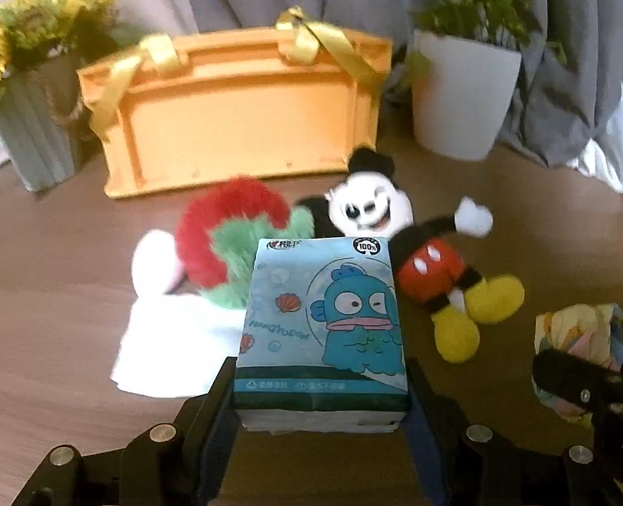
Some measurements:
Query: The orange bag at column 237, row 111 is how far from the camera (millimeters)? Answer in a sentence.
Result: The distance from the camera to the orange bag at column 237, row 111 is 305 mm.
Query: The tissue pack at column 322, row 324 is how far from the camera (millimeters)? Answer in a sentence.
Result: The distance from the camera to the tissue pack at column 322, row 324 is 110 mm.
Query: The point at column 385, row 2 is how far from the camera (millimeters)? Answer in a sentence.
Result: The distance from the camera to the point at column 385, row 2 is 393 mm.
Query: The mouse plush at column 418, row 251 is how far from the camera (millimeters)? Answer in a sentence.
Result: The distance from the camera to the mouse plush at column 418, row 251 is 212 mm.
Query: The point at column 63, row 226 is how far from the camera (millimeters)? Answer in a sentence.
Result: The distance from the camera to the point at column 63, row 226 is 303 mm.
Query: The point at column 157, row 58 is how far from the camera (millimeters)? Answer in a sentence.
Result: The distance from the camera to the point at column 157, row 58 is 241 mm.
